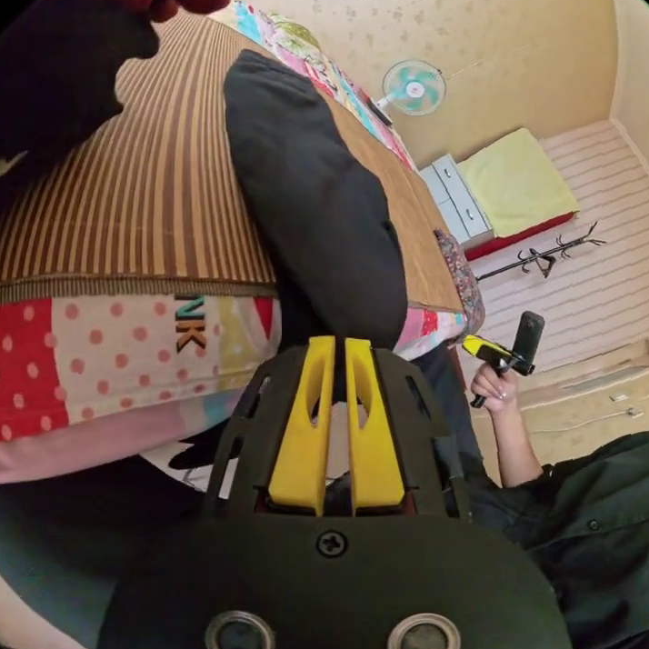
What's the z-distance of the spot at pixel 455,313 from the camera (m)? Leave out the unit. 0.98
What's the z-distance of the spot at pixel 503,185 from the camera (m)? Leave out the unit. 2.01
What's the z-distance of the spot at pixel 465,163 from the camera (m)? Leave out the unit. 2.17
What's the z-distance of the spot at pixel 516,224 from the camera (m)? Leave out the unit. 2.03
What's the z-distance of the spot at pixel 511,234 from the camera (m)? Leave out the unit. 2.09
